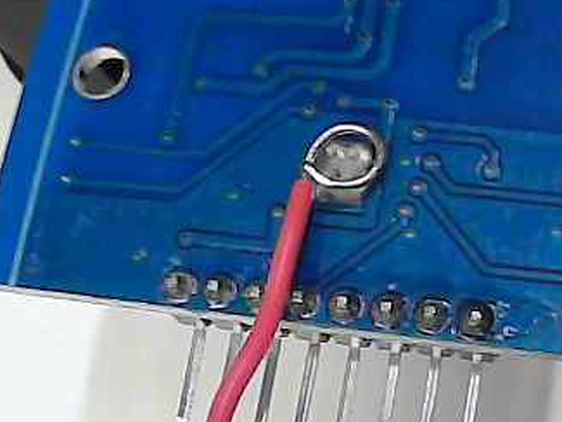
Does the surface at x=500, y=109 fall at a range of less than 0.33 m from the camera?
Yes.
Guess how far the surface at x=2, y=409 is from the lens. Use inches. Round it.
Looks like 9 in.
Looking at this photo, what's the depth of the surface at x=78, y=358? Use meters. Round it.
Somewhere near 0.23 m.
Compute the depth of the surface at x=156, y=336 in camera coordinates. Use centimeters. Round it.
Its depth is about 23 cm.
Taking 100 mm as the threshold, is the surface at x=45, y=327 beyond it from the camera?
Yes.
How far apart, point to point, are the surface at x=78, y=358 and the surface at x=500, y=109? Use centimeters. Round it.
Around 12 cm.
